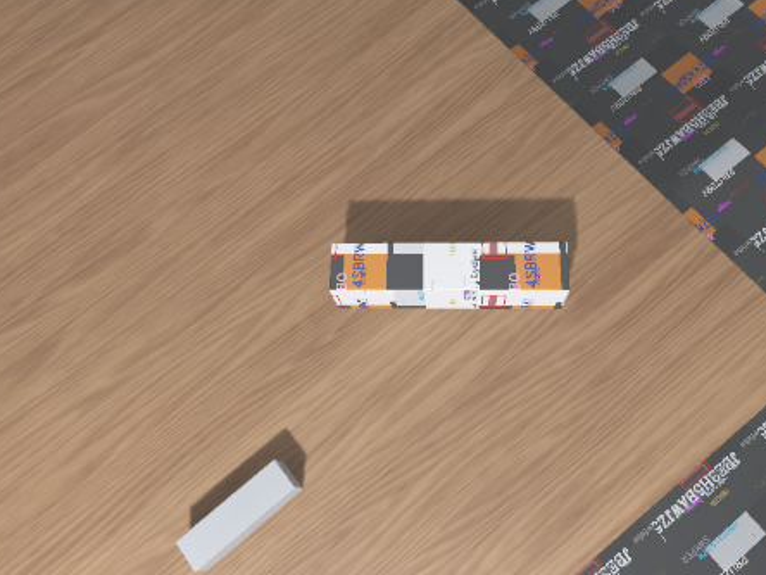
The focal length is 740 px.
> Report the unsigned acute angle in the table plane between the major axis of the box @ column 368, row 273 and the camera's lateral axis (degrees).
2 degrees
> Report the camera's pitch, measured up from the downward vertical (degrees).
19 degrees
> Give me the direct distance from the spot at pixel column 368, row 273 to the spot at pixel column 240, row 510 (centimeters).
21.6 cm
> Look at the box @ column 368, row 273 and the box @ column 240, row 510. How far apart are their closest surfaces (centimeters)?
14.3 cm
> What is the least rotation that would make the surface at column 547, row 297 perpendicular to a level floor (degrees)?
1 degree
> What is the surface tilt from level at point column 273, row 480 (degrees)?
1 degree
